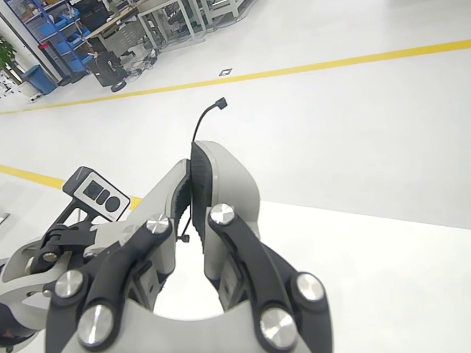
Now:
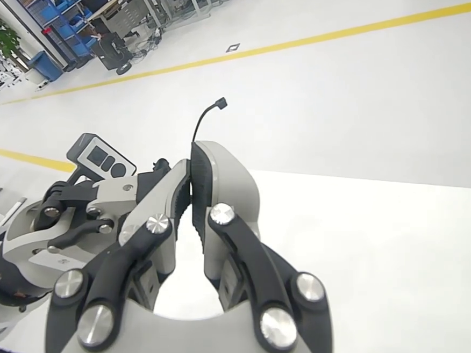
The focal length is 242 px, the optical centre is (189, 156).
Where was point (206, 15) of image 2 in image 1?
[201, 40]
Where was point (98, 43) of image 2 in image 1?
[94, 60]
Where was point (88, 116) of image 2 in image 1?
[80, 131]
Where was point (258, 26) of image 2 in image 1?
[250, 53]
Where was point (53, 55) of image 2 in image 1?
[48, 69]
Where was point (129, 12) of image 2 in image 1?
[127, 32]
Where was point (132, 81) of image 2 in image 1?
[126, 98]
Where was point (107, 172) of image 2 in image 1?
[102, 205]
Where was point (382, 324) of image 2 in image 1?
out of view
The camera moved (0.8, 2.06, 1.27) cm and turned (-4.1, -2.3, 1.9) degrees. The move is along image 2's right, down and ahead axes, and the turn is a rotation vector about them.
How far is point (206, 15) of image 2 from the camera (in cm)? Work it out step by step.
In image 1: (201, 40)
Lens distortion: small
Corrected for the turn = (201, 40) rotated by (4.1, 2.3, -1.9) degrees = (207, 17)
Shift in y = 17 - 15 = 2 px, too small to triangulate
Depth by eye ~ 335.5 cm
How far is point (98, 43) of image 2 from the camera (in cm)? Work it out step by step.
In image 1: (94, 60)
Lens distortion: small
Corrected for the turn = (94, 60) rotated by (4.1, 2.3, -1.9) degrees = (99, 44)
Shift in x = 99 - 98 = 1 px, too small to triangulate
Depth by eye ~ 354.3 cm
